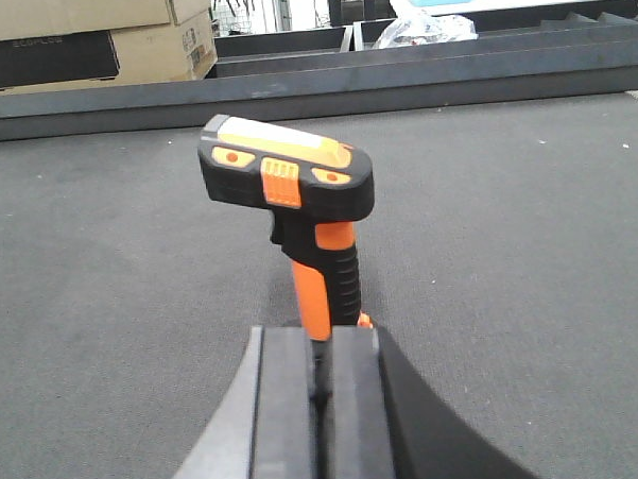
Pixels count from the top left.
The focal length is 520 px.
1. Along the optical axis, what's the offset from the spot at (539, 411) to the spot at (470, 118) in centimeters?
46 centimetres
2. Along the optical axis, what's the offset from the spot at (540, 385) to the spot at (150, 239) in centimeters?
23 centimetres
3. Along the optical axis, what's the offset from the spot at (536, 355) to the spot at (262, 223) in centimeters?
21 centimetres
4. Determine whether the spot at (558, 209) is positioned at a distance of less than 100 centimetres from the camera. (Y/N)
Y
5. If you stretched a string from the spot at (150, 239) straight to the spot at (536, 355), how long would it be in centimeters?
41 centimetres
6. Measure the straight-line distance from the spot at (539, 411) to the spot at (558, 209). Answer in centimeters.
27 centimetres
